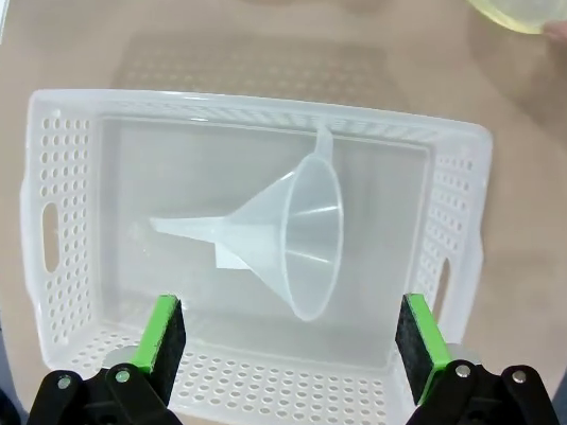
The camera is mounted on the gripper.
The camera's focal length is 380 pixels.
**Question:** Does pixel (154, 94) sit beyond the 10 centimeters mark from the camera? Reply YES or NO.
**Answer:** YES

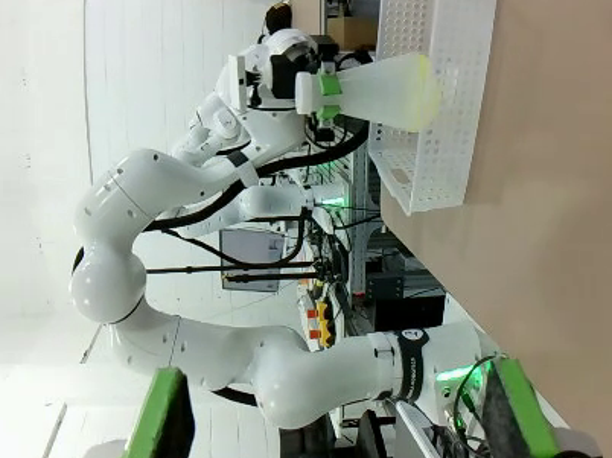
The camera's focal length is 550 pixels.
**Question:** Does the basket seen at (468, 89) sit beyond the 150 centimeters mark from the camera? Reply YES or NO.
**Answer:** NO

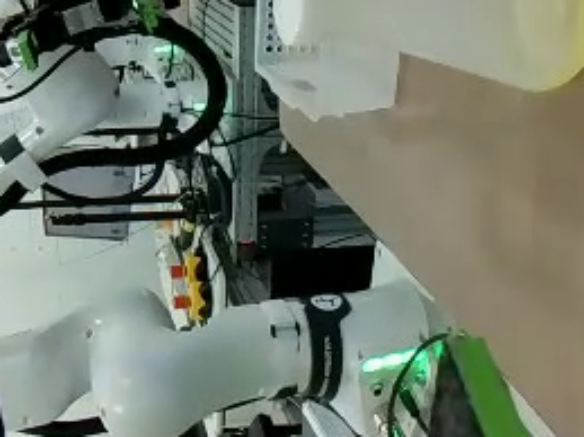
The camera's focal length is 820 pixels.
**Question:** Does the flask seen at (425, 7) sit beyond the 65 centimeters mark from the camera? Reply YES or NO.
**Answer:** NO

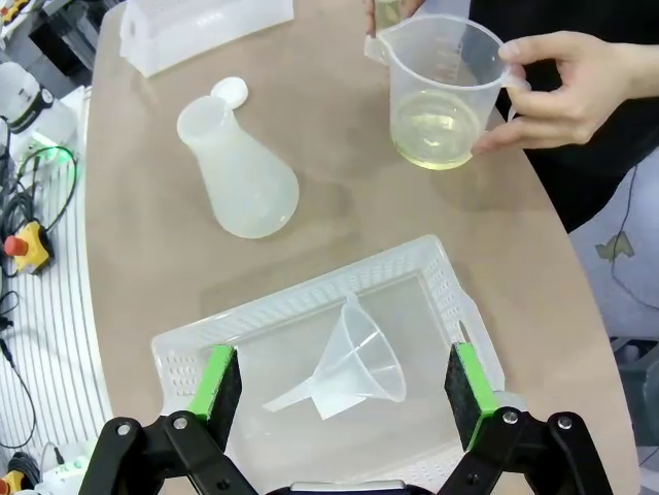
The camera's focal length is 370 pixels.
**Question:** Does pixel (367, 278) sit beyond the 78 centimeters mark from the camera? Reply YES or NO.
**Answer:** NO

